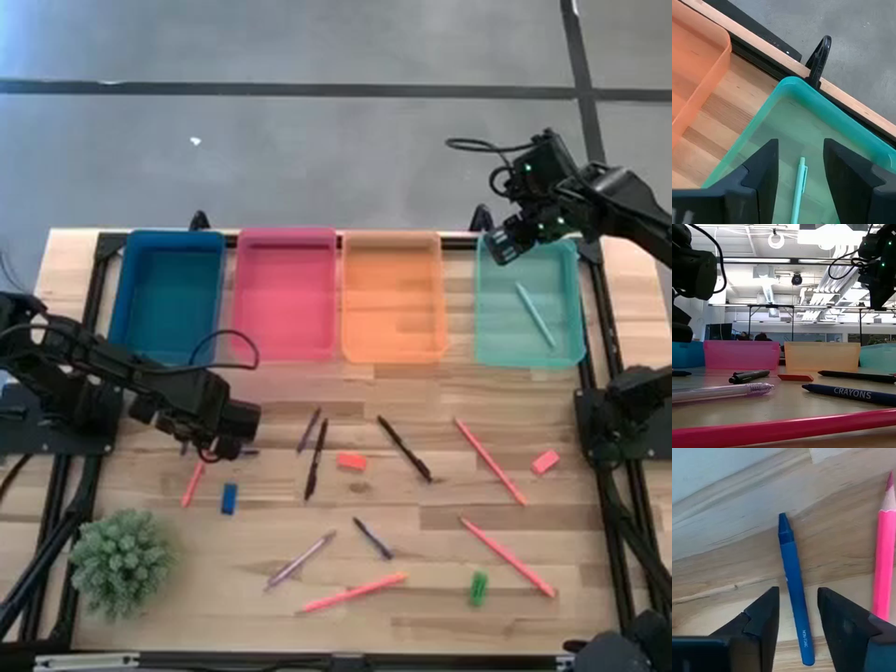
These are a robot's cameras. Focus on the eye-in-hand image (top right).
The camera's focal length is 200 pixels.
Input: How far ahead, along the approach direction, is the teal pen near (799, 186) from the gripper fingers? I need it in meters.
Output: Approximately 0.137 m
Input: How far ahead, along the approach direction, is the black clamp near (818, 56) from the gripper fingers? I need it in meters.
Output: Approximately 0.204 m
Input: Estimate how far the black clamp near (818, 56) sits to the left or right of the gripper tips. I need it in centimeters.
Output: Right: 3.8 cm
